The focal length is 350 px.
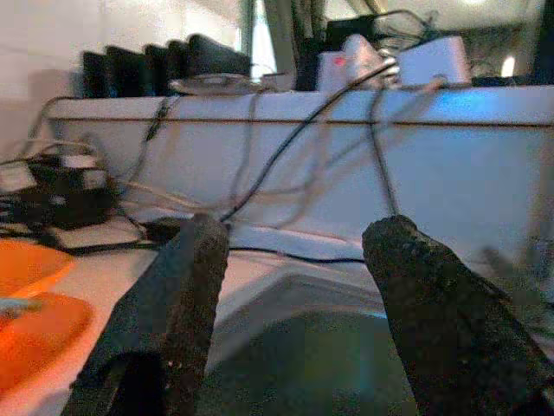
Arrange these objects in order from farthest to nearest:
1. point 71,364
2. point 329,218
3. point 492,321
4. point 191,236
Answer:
point 329,218 > point 71,364 > point 191,236 > point 492,321

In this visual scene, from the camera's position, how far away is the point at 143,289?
0.229ft

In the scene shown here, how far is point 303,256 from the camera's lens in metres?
0.50

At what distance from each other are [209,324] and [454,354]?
0.163 ft

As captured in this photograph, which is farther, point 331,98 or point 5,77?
point 5,77

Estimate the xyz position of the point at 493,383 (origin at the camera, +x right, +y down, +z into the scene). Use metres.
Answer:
(0.035, 0.029, 0.056)

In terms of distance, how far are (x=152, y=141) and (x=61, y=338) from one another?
411 mm

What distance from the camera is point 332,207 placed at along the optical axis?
0.48m

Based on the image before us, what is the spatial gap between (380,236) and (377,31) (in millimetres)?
453

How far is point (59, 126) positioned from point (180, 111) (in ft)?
1.24

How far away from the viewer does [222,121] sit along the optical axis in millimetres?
529

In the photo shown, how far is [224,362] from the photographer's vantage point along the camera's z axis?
0.29 m

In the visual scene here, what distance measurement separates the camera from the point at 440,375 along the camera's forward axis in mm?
67

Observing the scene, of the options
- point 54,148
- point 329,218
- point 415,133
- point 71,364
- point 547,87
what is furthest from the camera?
point 54,148

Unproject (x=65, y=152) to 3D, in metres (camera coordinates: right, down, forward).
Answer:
(-0.428, -0.105, 0.697)

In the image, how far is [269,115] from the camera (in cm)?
48.2

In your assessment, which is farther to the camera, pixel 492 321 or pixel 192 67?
pixel 192 67

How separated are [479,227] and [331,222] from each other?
0.588ft

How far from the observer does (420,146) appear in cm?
40.3

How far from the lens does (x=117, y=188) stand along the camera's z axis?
26.50 inches

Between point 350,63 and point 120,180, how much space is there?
0.47 meters

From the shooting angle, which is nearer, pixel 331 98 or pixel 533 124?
pixel 533 124

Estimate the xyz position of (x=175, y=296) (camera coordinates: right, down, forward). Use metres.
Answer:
(-0.019, 0.017, 0.065)
